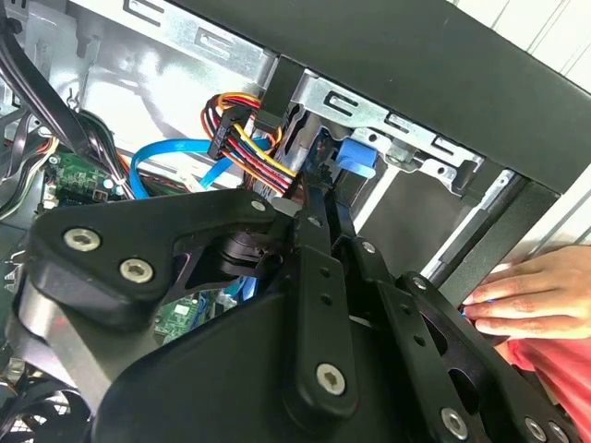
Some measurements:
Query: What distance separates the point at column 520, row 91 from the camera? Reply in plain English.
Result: Along the camera's viewing axis, the point at column 520, row 91 is 12.9 cm out.
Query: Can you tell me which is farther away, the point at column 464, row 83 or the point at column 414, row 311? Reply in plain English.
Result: Comparing the point at column 414, row 311 and the point at column 464, row 83, the more distant object is the point at column 464, row 83.
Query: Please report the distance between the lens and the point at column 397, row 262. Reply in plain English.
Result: The distance from the camera to the point at column 397, row 262 is 23.2 cm.
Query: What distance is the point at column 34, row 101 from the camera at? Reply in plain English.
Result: The estimated depth of the point at column 34, row 101 from the camera is 15.9 cm.
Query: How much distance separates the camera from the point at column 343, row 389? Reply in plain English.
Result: The point at column 343, row 389 lies at roughly 6.2 cm from the camera.
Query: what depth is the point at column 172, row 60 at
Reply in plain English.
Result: The depth at the point at column 172, row 60 is 27.2 cm.
